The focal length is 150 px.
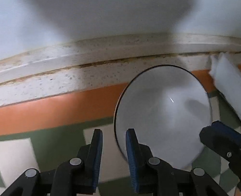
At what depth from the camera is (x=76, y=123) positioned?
0.20m

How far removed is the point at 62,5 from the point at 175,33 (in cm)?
16.8

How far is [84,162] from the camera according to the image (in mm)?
78

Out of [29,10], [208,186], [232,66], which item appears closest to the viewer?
[208,186]

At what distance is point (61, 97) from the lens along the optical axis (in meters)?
0.20

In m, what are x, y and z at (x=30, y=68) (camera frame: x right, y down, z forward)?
(-0.122, -0.041, 0.171)

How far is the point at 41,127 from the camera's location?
0.19m

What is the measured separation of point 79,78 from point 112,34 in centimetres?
7.7

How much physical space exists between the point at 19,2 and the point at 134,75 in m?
0.18

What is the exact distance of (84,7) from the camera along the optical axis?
0.12 metres

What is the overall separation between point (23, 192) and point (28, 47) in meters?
0.17

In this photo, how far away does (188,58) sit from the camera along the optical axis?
0.24 meters

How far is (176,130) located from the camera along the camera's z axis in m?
0.16

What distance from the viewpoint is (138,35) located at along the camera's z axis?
189 mm

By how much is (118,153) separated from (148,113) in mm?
83

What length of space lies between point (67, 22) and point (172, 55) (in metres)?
0.17

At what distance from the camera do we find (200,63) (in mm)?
243

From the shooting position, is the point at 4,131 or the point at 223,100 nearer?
the point at 4,131

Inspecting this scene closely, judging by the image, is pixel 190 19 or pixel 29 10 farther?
pixel 190 19

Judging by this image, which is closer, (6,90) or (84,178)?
(84,178)

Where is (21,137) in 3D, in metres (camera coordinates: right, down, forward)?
(-0.149, 0.062, 0.181)

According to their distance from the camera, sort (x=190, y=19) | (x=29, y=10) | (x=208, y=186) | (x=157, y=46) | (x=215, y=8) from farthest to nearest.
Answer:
(x=157, y=46) → (x=190, y=19) → (x=215, y=8) → (x=29, y=10) → (x=208, y=186)

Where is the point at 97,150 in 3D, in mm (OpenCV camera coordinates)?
(-14, 34, 90)
